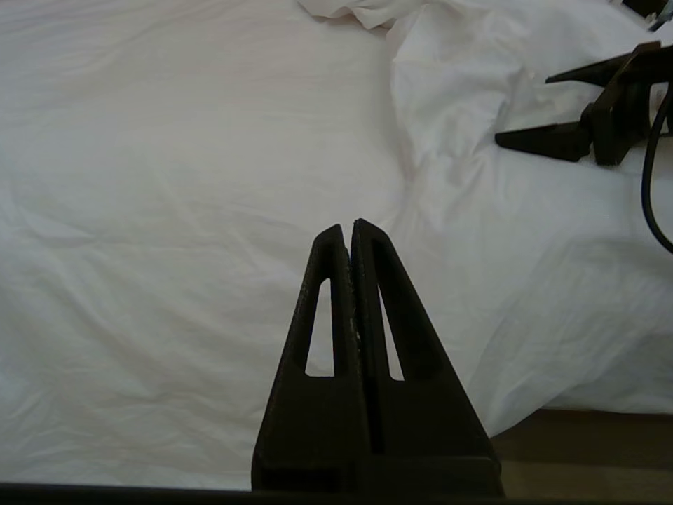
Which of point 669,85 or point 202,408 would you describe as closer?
point 669,85

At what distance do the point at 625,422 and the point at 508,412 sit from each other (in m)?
0.233

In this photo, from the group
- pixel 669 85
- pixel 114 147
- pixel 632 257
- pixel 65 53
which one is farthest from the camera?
pixel 65 53

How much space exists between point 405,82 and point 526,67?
0.109 meters

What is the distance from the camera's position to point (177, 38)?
0.661m

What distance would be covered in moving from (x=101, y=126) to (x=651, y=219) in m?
0.501

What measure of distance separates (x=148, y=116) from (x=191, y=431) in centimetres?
33.3

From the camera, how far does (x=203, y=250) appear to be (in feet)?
1.350

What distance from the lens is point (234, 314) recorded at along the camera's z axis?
414 mm

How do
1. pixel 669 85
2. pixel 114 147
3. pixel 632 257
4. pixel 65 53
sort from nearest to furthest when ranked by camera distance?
1. pixel 669 85
2. pixel 632 257
3. pixel 114 147
4. pixel 65 53

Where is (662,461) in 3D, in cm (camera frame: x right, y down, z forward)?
(36.2, 23.3, 52.1)

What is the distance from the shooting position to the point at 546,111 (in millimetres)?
396

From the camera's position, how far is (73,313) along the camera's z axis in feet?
1.374

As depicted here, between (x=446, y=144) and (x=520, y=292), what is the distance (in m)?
0.134

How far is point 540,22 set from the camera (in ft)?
1.539

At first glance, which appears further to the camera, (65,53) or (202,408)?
(65,53)

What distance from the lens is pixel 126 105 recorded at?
1.574 feet

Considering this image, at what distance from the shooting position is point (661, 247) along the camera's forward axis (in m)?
0.389

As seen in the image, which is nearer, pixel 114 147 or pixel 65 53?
pixel 114 147

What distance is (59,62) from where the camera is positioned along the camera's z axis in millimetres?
569

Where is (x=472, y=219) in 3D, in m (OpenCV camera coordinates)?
(0.106, -0.026, 0.362)

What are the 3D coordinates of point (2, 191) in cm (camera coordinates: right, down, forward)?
(-31.8, -5.8, 41.1)

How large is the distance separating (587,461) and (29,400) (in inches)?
24.39
